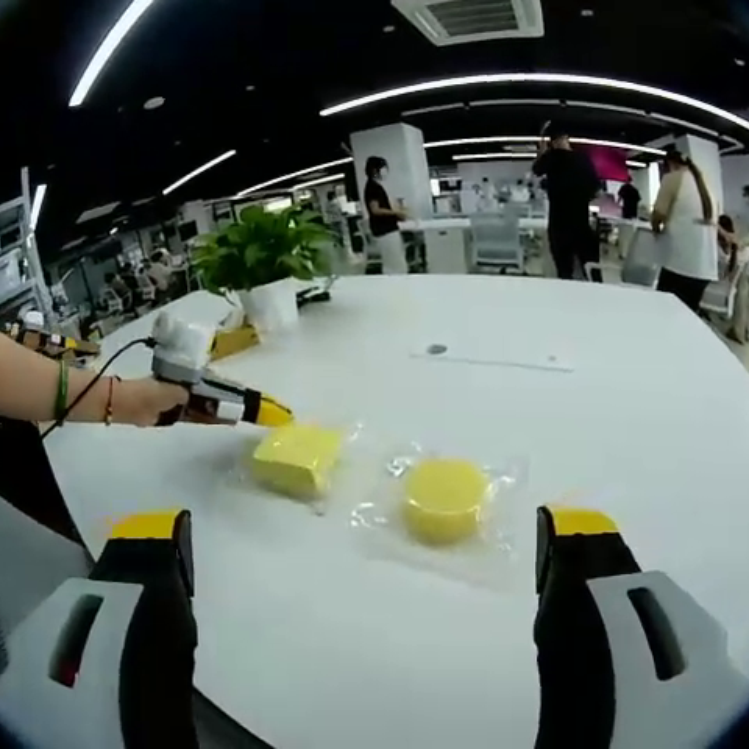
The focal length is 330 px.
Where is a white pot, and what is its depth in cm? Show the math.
Location: (270, 308)
Edges: (247, 314), (296, 300)
Span in the image = √((296 - 247)² + (314 - 300)²) = 51 px
Physical span ≈ 12.8 cm
Depth = focal length · physical span / span in the image = 330 · 12.8 / 51 = 82.8 cm
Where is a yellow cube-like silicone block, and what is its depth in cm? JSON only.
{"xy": [294, 459], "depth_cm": 32.8}
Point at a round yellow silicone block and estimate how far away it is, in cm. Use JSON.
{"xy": [447, 490], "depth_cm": 26.4}
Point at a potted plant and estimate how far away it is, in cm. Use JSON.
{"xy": [253, 258], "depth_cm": 63.1}
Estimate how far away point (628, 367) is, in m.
0.42
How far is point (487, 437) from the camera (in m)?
0.36
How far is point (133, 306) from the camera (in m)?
4.53
